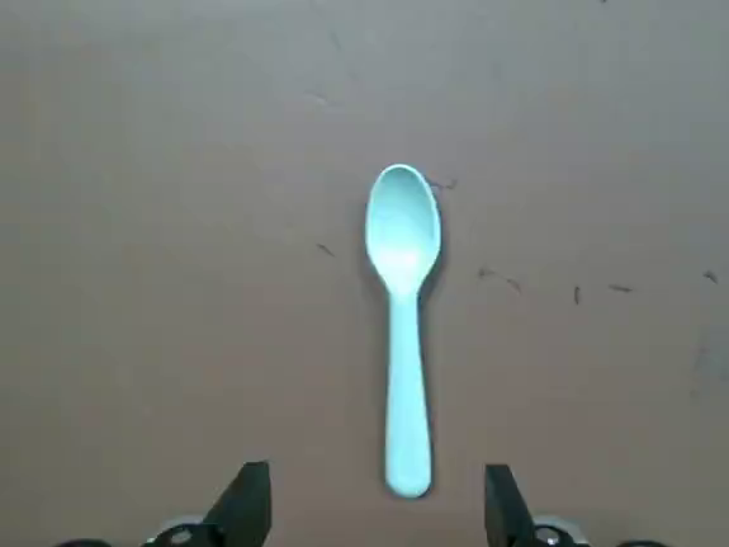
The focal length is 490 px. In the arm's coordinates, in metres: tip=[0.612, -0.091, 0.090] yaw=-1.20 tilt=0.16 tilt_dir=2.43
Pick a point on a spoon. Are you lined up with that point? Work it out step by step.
Spoon: at (403, 235)
Going straight down, the gripper lands at: (412, 392)
Offset right in the picture ≈ -0.004 m
Offset up in the picture ≈ 0.072 m
Picture right, in the arm's axes = (cos(yaw), sin(yaw)) = (cos(-1.20), sin(-1.20)) = (0.362, -0.932)
Picture up, in the arm's axes = (-sin(yaw), cos(yaw)) = (0.932, 0.362)
Move = offset right · picture right + offset up · picture up = -0.004 · (0.362, -0.932) + 0.072 · (0.932, 0.362) = (0.066, 0.030) m
Goal = tip + move = (0.612, -0.091) + (0.066, 0.030) = (0.678, -0.061) m
Distance to move = √(0.066² + 0.030²) = 0.072 m
Lined up (within 0.02 m)? 0.072 ≥ 0.02, so no
